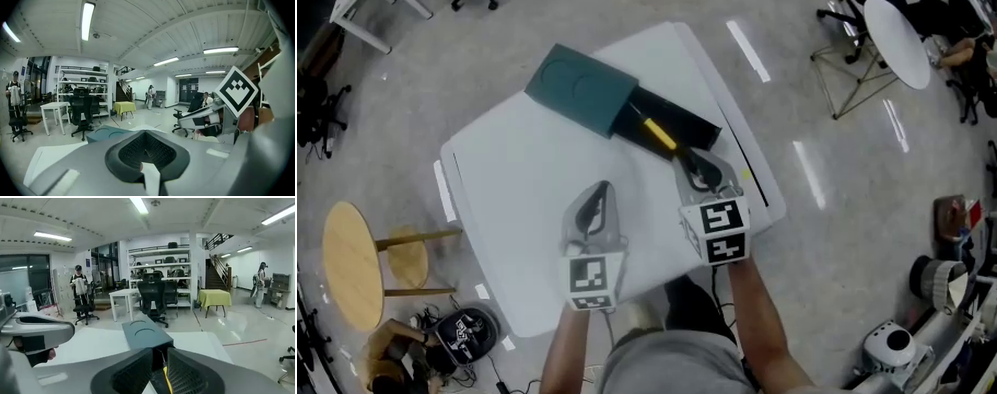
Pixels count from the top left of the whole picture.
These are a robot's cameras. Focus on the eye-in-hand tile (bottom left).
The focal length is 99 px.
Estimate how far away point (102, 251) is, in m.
5.249
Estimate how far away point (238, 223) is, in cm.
224.8
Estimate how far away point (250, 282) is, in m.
3.927
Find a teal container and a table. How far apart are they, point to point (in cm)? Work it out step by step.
Teal container: at (145, 333), depth: about 38.5 cm
Table: at (95, 337), depth: about 46.0 cm
Difference across the image: about 29.6 cm
Depth difference = 46.0 - 38.5 = 7.5 cm
Total distance = sqrt(difference across the image^2 + depth difference^2) = sqrt(29.6^2 + 7.5^2) = 30.5 cm
